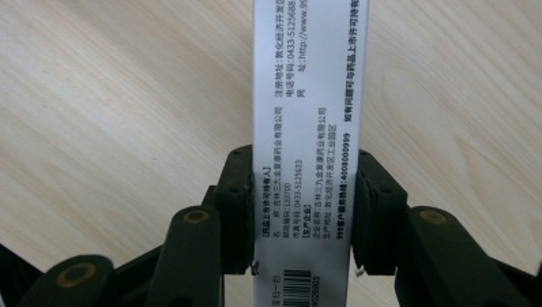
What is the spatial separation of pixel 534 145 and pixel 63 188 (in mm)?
325

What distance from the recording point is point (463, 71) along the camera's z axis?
194 mm

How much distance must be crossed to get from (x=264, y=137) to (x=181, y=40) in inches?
5.15

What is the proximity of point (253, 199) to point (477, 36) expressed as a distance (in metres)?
0.195

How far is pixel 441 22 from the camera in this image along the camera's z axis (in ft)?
0.616

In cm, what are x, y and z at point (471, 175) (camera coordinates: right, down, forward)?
(14.2, 1.5, 20.7)

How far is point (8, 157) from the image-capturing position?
19.2 centimetres

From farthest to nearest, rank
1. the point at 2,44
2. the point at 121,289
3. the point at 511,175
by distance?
the point at 511,175
the point at 2,44
the point at 121,289

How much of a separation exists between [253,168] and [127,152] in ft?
0.459

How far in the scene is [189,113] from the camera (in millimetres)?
192

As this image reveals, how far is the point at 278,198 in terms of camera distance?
8.8 centimetres

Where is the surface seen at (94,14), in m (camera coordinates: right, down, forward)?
(-0.108, -0.085, 0.179)

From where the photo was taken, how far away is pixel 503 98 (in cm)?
19.8

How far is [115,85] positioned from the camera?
186 millimetres

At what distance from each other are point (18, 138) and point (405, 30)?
0.259m

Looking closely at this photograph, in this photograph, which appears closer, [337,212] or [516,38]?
[337,212]

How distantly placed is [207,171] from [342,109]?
0.443 feet

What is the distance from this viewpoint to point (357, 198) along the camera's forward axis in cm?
8.5

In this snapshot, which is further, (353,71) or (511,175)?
(511,175)

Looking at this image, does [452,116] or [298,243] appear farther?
[452,116]

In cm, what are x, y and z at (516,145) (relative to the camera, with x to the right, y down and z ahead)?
(17.2, -0.6, 20.5)

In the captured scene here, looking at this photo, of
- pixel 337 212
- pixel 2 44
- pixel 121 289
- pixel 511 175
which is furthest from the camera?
pixel 511 175

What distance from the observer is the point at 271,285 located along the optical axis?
9.3 centimetres
